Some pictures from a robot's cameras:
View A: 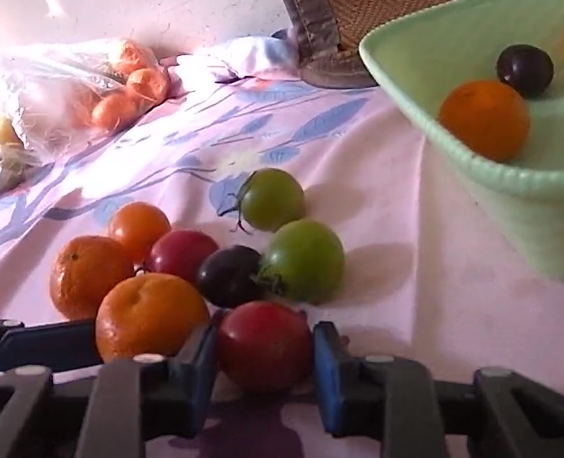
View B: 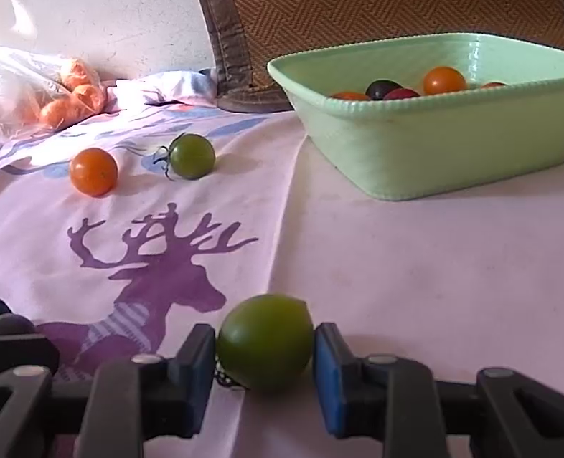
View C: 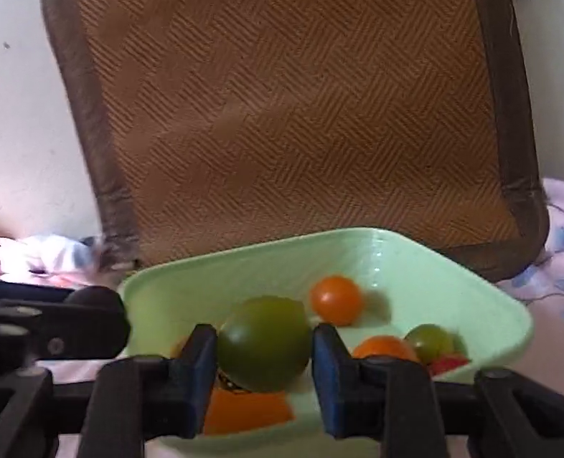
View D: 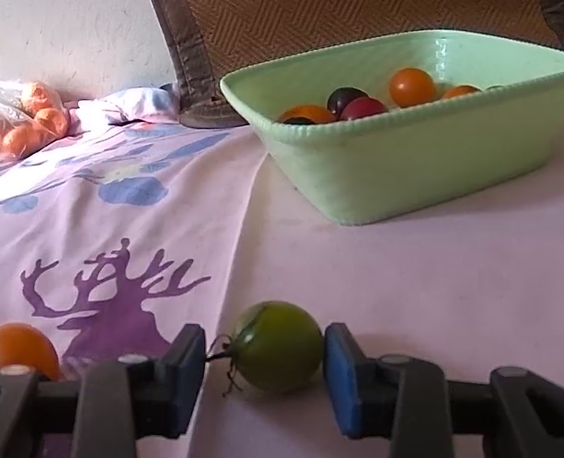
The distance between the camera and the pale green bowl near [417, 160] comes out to twenty-two centimetres.
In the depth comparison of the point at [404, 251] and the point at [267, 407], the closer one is the point at [267, 407].
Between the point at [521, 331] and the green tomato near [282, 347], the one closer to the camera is the green tomato near [282, 347].
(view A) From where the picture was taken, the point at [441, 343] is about fifteen centimetres away.
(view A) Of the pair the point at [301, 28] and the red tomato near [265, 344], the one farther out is the point at [301, 28].
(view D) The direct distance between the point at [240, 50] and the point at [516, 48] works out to twenty-seven centimetres.
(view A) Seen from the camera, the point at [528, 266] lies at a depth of sixteen centimetres.
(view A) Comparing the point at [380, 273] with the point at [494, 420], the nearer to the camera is the point at [494, 420].
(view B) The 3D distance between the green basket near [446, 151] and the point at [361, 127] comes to four centimetres.
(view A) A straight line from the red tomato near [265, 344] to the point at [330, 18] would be thirty-two centimetres long.
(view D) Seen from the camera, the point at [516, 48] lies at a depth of twenty-eight centimetres.
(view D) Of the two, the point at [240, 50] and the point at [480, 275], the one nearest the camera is the point at [480, 275].
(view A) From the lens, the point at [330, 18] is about forty centimetres away.
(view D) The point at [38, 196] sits thirty-five centimetres from the camera.
